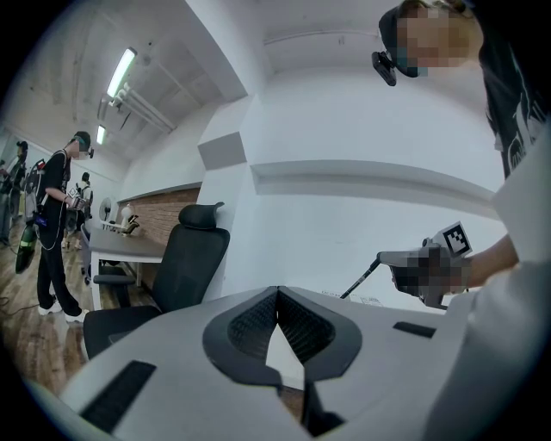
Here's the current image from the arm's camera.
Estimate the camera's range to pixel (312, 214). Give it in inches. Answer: 30.9 in from the camera.
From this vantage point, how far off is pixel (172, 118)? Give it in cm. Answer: Estimated at 179.3 cm.
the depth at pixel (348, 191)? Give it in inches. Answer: I'd say 29.0 in.
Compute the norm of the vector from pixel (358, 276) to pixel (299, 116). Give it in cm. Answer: They're about 114.7 cm apart.
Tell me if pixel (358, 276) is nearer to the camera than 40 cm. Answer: no
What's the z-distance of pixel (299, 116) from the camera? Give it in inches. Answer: Maybe 32.0 in.
